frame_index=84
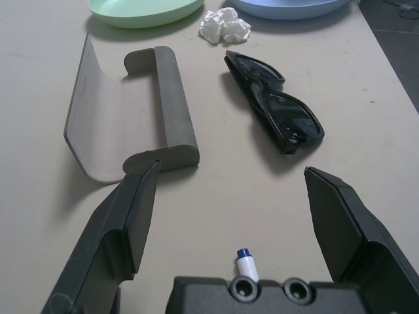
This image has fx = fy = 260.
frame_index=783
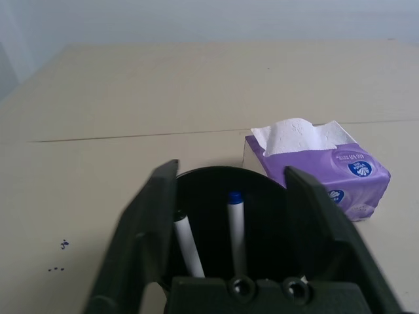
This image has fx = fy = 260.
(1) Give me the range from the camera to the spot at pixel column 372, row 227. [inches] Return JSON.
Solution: {"answer_in": 10.6}
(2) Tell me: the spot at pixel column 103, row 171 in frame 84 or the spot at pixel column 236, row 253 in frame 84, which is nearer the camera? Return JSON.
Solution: {"answer": "spot at pixel column 236, row 253 in frame 84"}
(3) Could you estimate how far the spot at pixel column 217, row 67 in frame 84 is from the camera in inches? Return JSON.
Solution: {"answer_in": 11.7}
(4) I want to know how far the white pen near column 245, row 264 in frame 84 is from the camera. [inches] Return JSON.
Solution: {"answer_in": 6.0}
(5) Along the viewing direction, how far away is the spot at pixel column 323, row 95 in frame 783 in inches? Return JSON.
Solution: {"answer_in": 20.8}
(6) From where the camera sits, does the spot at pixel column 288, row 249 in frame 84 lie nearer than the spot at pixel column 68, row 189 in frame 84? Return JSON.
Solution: {"answer": true}
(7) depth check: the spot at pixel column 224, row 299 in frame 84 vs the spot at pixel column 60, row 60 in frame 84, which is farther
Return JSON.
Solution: {"answer": "spot at pixel column 60, row 60 in frame 84"}
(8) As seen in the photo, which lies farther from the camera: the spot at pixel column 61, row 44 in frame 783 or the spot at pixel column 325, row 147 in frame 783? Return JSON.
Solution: {"answer": "spot at pixel column 61, row 44 in frame 783"}
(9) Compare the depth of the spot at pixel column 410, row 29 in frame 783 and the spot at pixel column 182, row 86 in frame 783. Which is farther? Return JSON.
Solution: {"answer": "spot at pixel column 410, row 29 in frame 783"}
